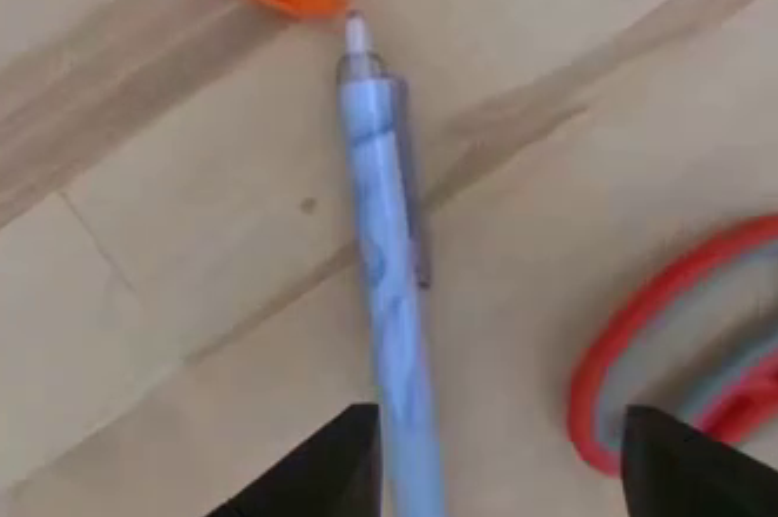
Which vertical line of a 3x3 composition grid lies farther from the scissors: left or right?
Left.
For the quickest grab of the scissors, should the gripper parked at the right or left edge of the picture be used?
Right.
